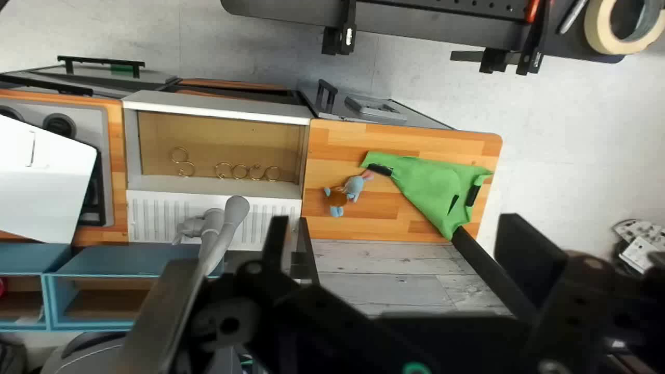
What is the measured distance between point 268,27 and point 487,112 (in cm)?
80.8

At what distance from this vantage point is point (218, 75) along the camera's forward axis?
3.921ft

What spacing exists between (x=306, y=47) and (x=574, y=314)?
47.62 inches

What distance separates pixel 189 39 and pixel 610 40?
1047 mm

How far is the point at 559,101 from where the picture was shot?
139.7 cm

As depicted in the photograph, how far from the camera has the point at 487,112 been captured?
1.371 metres

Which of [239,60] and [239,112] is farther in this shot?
[239,60]

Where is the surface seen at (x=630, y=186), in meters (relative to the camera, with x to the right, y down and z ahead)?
(1.239, -0.007, 1.587)

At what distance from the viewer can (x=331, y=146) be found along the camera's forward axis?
0.746 meters

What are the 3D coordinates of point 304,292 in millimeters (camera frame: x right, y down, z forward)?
(-7, 26, 95)

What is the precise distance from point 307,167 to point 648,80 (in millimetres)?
1444

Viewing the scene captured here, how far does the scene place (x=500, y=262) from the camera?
159 millimetres

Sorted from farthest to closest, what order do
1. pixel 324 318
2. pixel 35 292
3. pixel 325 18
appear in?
1. pixel 35 292
2. pixel 325 18
3. pixel 324 318

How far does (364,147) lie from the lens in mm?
753

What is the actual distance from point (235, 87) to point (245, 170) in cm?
46.2

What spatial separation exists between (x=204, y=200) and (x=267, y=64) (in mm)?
613

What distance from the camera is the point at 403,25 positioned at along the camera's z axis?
53.0 cm

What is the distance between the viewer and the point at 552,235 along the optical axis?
1.632 m

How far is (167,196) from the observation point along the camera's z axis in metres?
0.735

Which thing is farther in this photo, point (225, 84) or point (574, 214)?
point (574, 214)

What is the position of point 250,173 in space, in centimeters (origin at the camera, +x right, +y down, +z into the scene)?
(-17.9, -3.2, 82.8)

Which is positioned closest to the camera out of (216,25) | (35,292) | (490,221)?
(35,292)

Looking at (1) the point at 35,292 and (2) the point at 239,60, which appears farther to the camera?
(2) the point at 239,60
